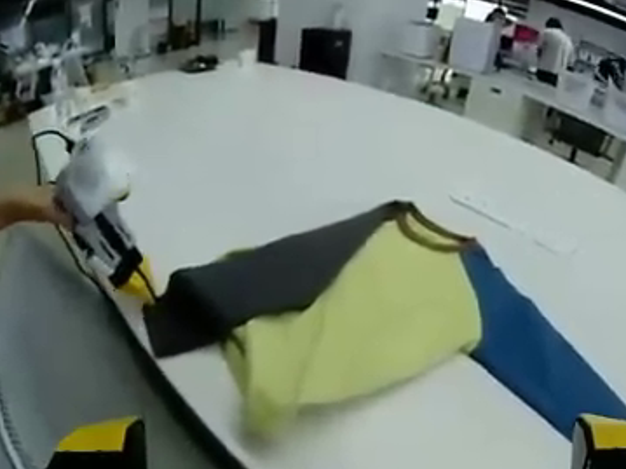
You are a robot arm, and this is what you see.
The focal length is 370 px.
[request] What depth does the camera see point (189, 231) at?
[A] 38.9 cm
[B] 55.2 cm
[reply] [B]
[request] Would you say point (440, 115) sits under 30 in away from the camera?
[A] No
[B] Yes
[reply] [A]
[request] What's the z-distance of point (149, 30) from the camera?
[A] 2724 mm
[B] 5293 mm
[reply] [B]
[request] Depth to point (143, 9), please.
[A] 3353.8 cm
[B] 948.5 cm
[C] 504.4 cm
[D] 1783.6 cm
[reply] [C]
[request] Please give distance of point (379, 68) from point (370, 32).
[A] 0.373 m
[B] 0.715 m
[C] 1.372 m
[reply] [A]
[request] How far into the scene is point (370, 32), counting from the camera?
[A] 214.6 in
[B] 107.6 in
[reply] [B]
